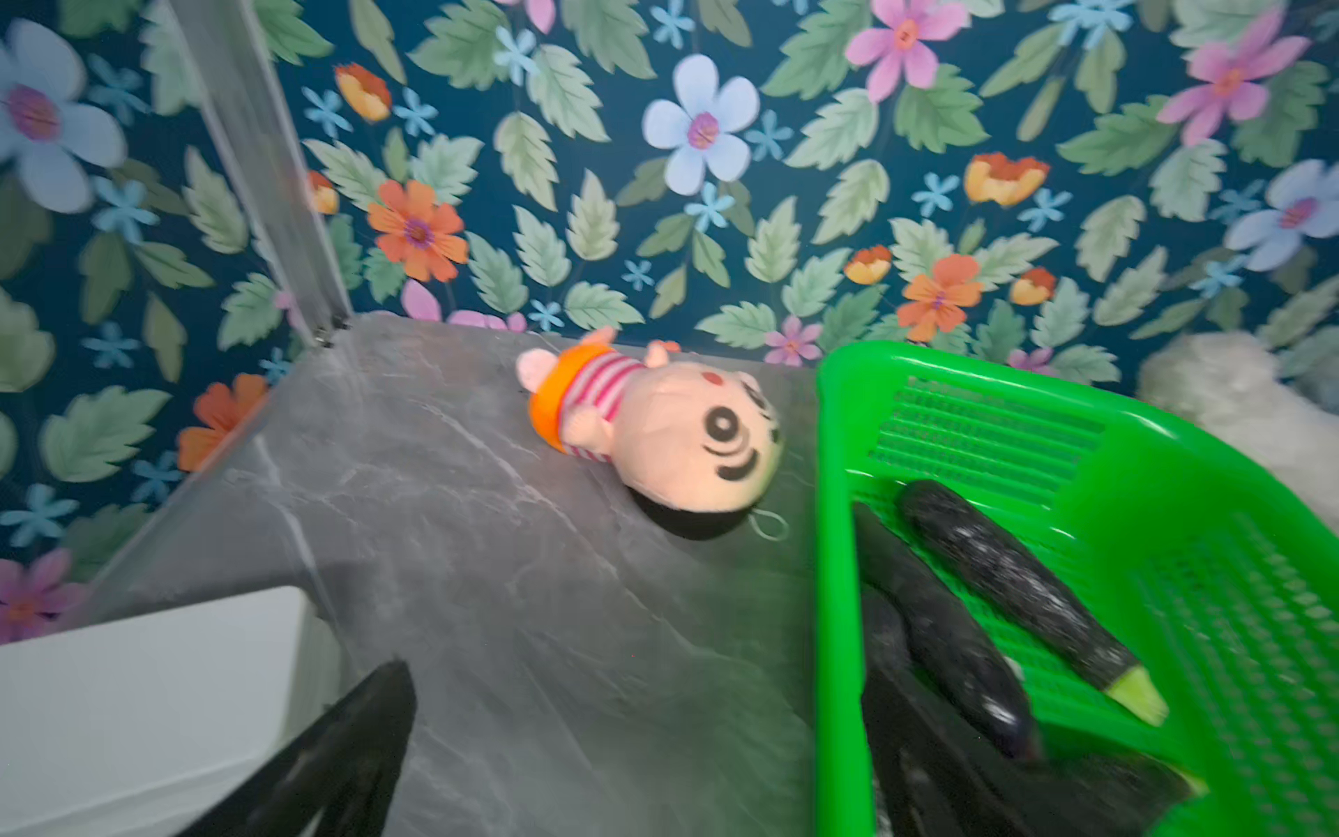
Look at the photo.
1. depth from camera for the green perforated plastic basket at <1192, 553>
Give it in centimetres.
28
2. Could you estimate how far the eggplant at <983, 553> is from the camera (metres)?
0.29
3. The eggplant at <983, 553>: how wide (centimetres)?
3
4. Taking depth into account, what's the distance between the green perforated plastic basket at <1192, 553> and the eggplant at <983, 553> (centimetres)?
12
